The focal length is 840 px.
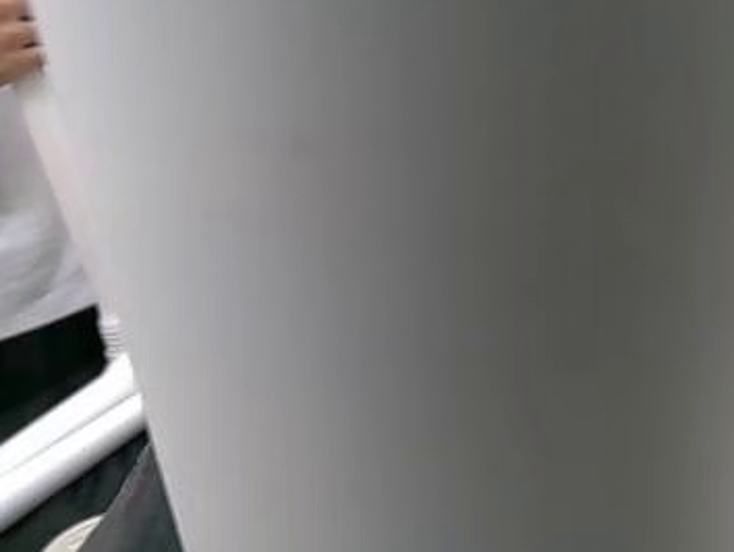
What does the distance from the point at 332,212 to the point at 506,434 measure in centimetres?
2.1

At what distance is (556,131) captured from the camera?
53 millimetres

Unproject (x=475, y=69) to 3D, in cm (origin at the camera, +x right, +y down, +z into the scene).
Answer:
(0.7, -1.3, 5.1)

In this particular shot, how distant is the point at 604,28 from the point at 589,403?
26mm

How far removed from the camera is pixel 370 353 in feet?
0.192

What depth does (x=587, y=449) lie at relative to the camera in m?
0.061

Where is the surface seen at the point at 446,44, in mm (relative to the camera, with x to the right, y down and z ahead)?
(5, -14, 51)

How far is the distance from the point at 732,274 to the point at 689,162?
1.0cm

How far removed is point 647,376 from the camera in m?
0.060

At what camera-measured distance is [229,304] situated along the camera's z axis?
0.060 metres

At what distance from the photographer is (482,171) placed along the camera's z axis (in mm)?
53

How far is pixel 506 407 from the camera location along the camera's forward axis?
5.9 cm

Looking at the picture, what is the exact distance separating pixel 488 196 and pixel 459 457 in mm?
20

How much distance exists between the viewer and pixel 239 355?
6.1 cm

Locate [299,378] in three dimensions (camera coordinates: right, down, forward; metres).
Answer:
(-0.005, 0.007, 0.060)

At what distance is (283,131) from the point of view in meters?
0.054

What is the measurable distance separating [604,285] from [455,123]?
0.051 ft
